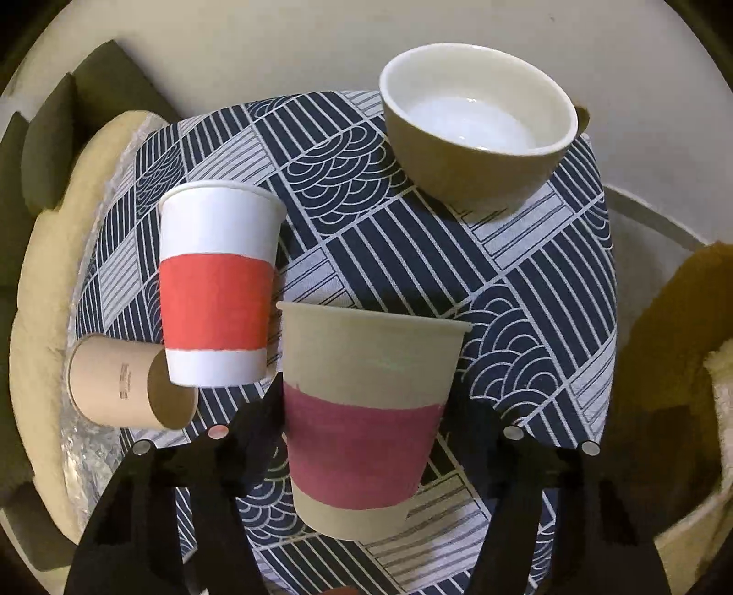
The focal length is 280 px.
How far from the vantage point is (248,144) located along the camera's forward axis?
193mm

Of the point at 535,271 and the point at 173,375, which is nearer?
the point at 173,375

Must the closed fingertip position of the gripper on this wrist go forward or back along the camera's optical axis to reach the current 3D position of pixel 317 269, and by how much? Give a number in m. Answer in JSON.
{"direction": "forward", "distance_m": 0.031}

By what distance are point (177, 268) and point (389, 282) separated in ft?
0.35

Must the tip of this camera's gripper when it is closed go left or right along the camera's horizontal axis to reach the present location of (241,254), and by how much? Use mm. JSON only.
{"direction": "left", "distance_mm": 56}

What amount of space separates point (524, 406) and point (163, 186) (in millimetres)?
339

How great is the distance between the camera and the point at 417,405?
0.08 m

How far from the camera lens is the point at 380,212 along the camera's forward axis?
164 millimetres

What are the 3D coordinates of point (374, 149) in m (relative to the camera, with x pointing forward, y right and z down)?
(0.174, 0.004, -0.108)

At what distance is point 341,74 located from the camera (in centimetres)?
42.9

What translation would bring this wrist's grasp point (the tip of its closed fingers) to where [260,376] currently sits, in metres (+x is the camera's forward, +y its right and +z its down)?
(0.002, -0.054, 0.001)

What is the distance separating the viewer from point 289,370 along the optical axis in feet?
0.29

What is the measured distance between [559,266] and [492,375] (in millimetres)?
78

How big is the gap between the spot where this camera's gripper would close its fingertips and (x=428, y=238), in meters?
0.09

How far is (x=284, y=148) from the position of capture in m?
0.19

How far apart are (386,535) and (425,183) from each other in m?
0.17

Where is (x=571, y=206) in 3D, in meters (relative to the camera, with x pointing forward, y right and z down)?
(0.145, 0.136, -0.068)

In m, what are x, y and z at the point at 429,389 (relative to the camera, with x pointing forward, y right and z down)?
(0.086, 0.020, 0.026)

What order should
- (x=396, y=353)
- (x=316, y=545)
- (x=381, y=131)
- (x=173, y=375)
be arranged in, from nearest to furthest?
(x=396, y=353), (x=173, y=375), (x=316, y=545), (x=381, y=131)

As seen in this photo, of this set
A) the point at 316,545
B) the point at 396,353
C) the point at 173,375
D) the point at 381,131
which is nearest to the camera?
the point at 396,353

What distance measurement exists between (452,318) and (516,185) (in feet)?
0.25

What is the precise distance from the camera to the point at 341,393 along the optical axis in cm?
7.9

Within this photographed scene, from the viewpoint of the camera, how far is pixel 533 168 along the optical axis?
95 mm

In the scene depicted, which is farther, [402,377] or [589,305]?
[589,305]

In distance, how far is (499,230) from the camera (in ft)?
0.49

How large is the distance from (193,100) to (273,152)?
0.63m

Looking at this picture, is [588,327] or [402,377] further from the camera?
[588,327]
